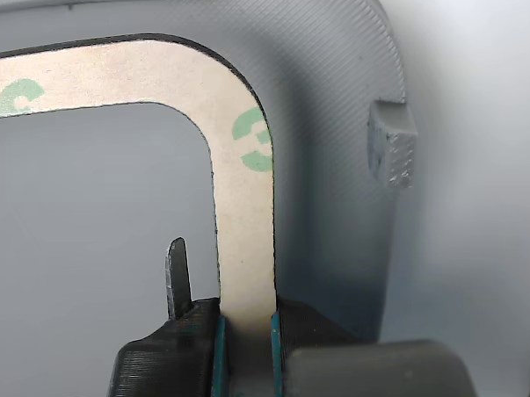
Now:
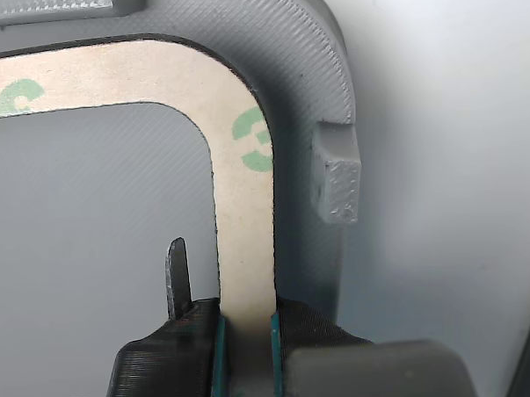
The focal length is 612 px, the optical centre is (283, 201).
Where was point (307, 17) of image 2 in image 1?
[366, 4]
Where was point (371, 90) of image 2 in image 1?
[416, 78]
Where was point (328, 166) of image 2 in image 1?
[389, 137]
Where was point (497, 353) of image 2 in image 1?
[529, 333]
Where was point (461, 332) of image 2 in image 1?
[496, 312]
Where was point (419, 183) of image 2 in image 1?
[460, 166]
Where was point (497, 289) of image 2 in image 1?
out of view
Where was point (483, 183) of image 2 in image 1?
[519, 167]
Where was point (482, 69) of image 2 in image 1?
[518, 60]
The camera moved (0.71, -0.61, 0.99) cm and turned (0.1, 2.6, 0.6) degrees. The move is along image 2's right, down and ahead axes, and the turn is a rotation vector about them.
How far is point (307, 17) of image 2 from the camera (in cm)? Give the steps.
Match in image 1: (366, 4)
Lens distortion: too large to triangulate
Depth ≈ 11.5 cm
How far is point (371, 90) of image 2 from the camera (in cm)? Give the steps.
Match in image 1: (416, 78)
Lens distortion: too large to triangulate
Depth ≈ 17.8 cm
